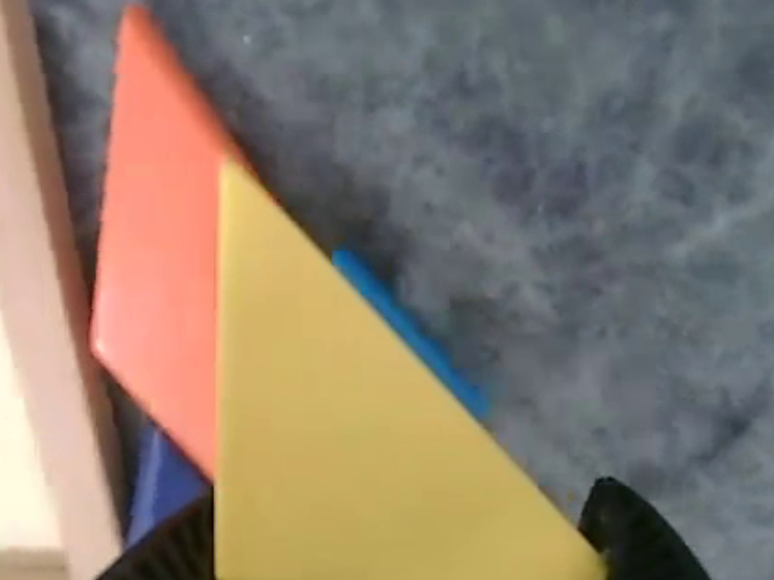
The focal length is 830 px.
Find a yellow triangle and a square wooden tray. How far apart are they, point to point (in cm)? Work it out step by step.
Yellow triangle: at (345, 479), depth ≈ 10.6 cm
Square wooden tray: at (46, 295), depth ≈ 12.0 cm
Offset across the image ≈ 5.0 cm
Depth offset = 12.0 - 10.6 = 1.4 cm
Total distance = √(offset across the image² + depth offset²) = √(5.0² + 1.4²) = 5.2 cm
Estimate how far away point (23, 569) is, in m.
0.149
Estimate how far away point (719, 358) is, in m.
0.134
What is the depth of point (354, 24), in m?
0.112
